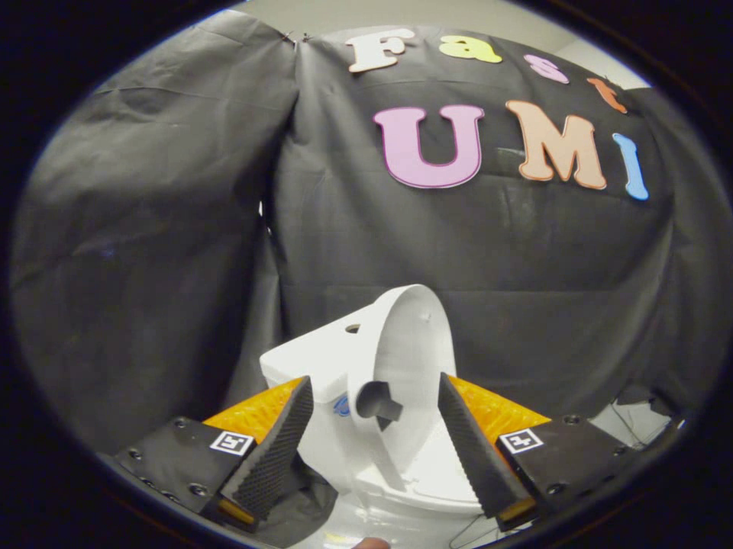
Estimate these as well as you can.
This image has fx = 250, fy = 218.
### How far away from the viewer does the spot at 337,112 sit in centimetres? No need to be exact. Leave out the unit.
65

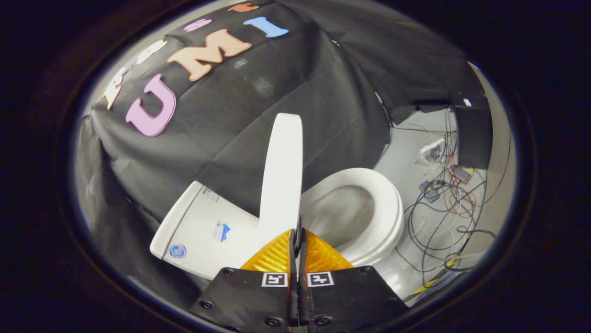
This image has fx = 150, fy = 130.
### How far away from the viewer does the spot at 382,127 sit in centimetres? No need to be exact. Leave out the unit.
84

